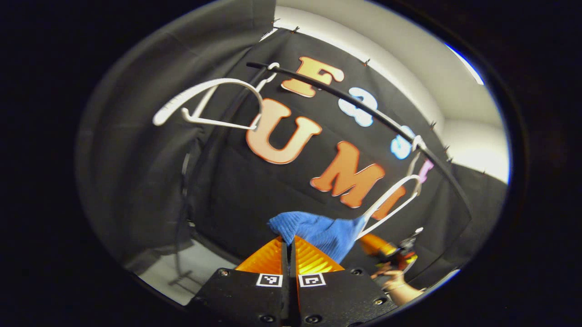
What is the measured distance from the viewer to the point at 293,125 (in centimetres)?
71.0

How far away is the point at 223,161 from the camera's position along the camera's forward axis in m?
0.75

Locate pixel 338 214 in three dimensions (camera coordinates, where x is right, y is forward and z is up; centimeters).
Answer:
(29.1, 80.4, -33.1)

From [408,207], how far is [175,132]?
1506 millimetres

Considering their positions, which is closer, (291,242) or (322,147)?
(291,242)

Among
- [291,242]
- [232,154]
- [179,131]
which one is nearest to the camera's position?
[291,242]

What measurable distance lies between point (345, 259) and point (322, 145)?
99.1 cm

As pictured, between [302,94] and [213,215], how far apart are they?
0.99 m

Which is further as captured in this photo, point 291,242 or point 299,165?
point 299,165

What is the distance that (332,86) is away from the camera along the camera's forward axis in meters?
0.70

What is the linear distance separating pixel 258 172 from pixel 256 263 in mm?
680

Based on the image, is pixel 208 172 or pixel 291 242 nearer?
pixel 291 242

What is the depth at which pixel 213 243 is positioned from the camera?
0.88 m

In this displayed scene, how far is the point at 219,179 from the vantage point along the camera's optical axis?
0.77 m

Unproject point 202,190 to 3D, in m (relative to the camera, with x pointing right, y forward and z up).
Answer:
(-0.544, 0.775, -0.173)

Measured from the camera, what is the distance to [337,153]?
0.73m

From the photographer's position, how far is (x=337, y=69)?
26.82 inches

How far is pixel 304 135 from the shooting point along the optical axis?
2.320 feet

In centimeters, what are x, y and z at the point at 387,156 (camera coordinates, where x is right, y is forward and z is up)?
(60.6, 75.8, 6.4)

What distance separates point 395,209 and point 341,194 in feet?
1.59

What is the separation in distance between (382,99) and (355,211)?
0.87 metres

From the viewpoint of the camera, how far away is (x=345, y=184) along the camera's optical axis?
29.61 inches

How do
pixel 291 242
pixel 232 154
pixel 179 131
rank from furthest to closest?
pixel 232 154 → pixel 179 131 → pixel 291 242
